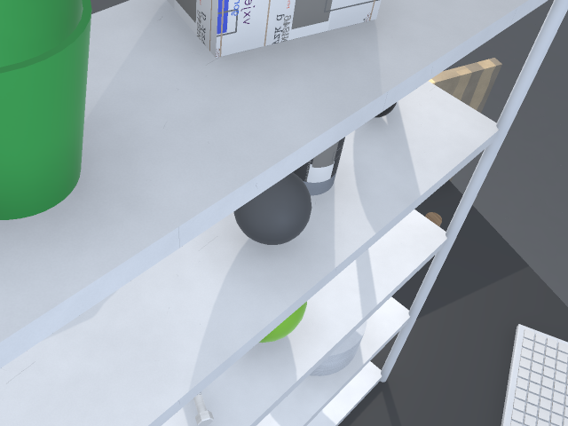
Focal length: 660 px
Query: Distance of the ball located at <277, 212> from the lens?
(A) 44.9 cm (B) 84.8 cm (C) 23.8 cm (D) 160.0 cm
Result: A
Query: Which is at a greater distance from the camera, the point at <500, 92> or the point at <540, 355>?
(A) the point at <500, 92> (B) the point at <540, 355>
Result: A
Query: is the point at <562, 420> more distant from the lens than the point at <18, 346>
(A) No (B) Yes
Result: B
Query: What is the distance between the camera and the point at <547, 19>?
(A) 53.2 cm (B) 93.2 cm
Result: A
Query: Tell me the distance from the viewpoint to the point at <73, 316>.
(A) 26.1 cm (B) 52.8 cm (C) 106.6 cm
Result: A
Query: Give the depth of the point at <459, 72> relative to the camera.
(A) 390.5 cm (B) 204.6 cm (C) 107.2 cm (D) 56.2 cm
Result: C
